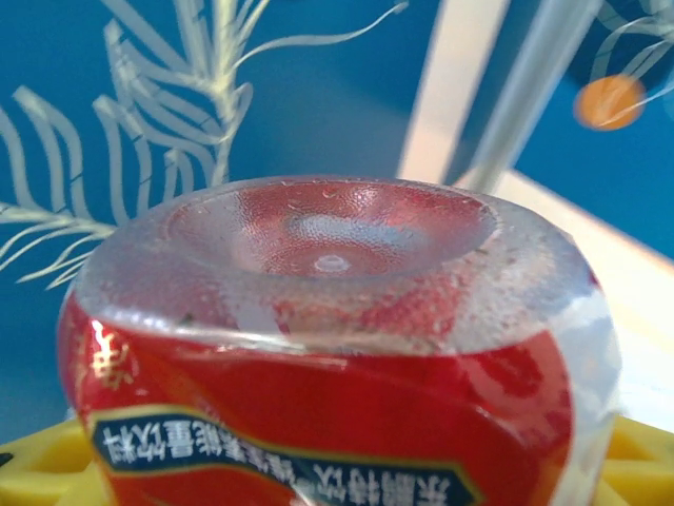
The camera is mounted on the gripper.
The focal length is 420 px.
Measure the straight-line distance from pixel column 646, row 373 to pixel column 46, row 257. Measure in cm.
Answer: Best guess: 66.0 cm.
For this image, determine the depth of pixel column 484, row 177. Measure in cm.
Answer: Around 58.3 cm.
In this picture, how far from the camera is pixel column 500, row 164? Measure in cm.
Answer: Maybe 56.7 cm.
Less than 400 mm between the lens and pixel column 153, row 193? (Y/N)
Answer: Y
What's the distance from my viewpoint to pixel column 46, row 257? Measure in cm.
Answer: Pixel column 46, row 257 sits about 16.1 cm away.
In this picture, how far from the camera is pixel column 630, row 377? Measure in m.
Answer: Roughly 0.531 m.
